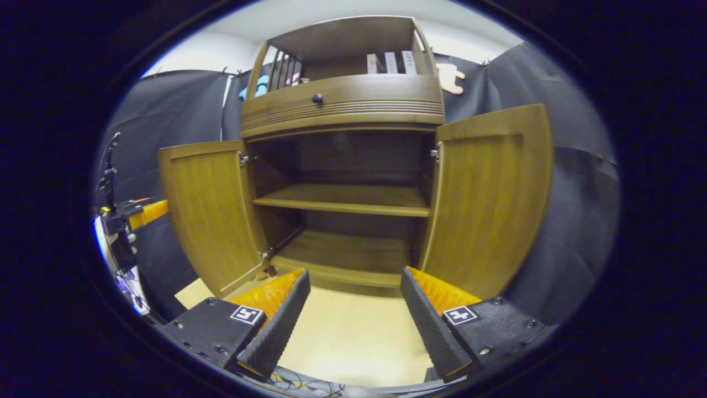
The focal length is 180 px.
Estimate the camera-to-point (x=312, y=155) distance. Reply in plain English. Maybe 76.1 cm.
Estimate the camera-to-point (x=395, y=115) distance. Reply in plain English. Maybe 32.7 cm.
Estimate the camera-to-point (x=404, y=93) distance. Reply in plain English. Maybe 30.9 cm.
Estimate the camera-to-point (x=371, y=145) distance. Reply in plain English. Maybe 69.9 cm.
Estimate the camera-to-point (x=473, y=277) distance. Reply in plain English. Maybe 18.1 cm.
